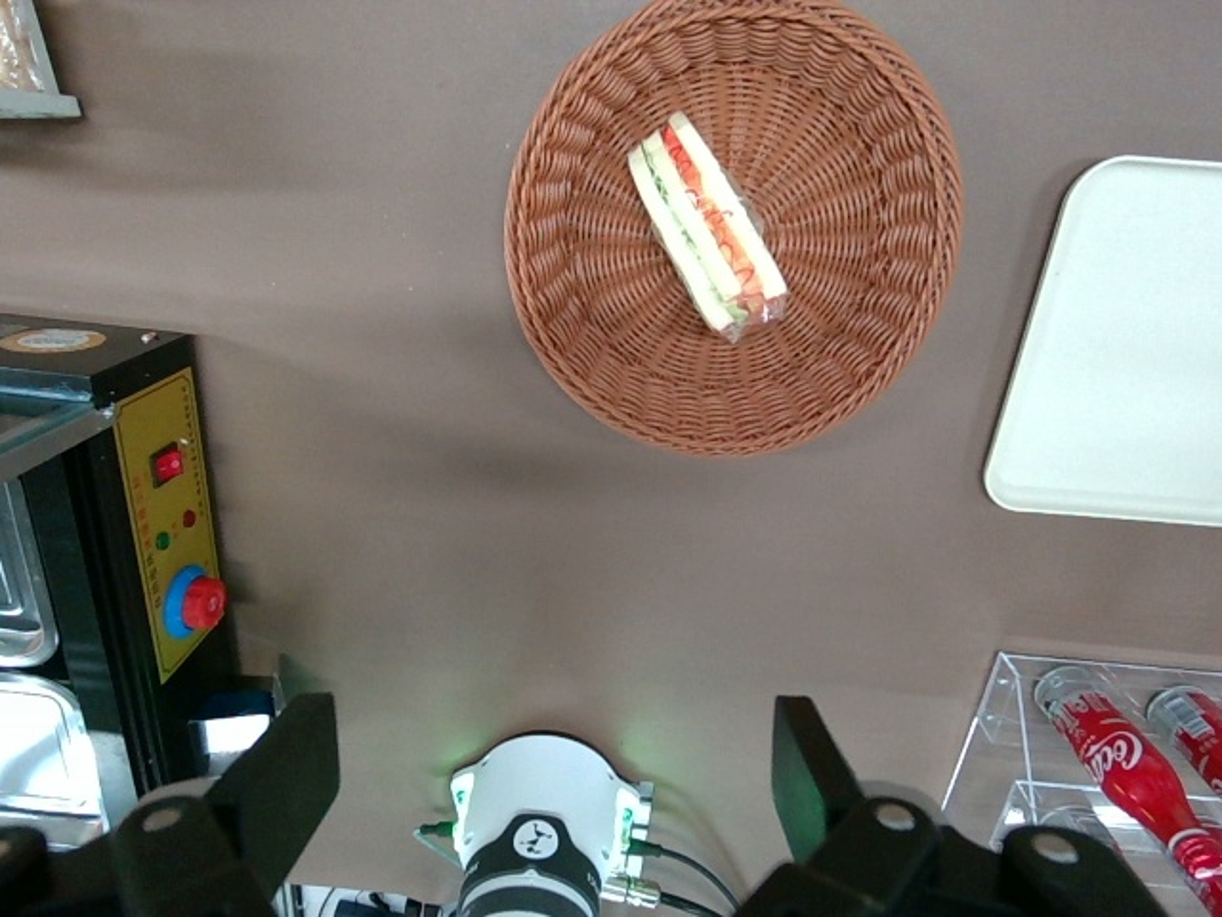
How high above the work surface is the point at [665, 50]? about 39 mm
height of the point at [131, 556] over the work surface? about 121 mm
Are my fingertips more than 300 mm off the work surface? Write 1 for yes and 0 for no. 1
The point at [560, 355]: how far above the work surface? about 54 mm
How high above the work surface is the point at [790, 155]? about 18 mm
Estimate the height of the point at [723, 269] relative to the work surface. about 115 mm
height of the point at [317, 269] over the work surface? about 0 mm
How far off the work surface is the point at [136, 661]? about 131 mm
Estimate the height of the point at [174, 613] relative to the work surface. about 94 mm
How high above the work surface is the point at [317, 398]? about 0 mm
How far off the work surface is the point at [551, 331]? about 49 mm
